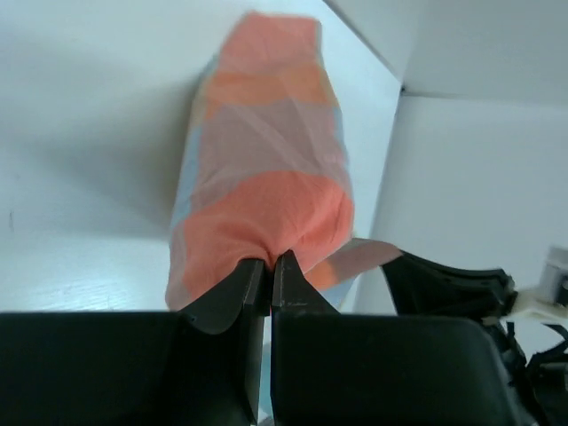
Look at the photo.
[INFO] point (545, 197) range from camera: 28.2 in
[INFO] distance camera to point (111, 67): 10.7 in
[INFO] excess range of point (424, 253) relative to point (176, 111): 20.6 in
[INFO] closest between point (516, 260) and point (27, 111): Point (27, 111)
